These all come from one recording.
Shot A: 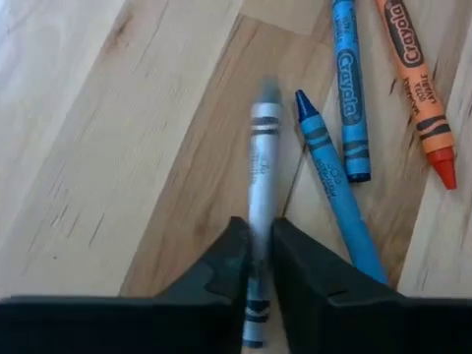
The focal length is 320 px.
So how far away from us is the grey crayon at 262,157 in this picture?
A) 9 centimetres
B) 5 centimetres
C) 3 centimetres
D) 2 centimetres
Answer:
A) 9 centimetres
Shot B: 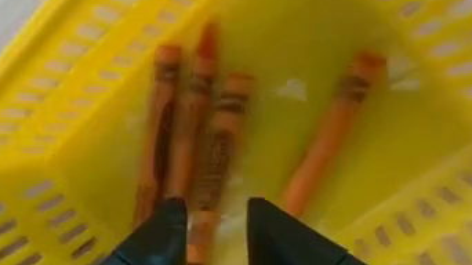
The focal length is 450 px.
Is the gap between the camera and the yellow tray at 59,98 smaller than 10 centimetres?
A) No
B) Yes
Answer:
A) No
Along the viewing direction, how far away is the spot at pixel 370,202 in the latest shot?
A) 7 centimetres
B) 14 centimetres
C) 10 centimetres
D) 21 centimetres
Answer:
B) 14 centimetres
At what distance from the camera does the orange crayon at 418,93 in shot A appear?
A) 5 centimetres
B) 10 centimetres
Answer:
B) 10 centimetres
